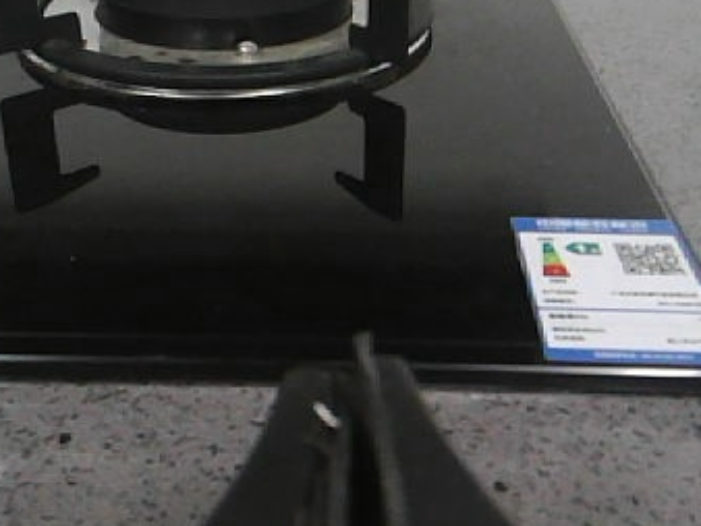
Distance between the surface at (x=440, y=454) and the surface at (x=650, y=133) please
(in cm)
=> 29.4 centimetres
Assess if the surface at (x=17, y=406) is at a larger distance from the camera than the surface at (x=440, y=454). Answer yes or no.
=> yes
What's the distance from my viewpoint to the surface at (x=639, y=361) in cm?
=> 23.9 centimetres
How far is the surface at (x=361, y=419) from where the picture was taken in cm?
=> 10.0 centimetres
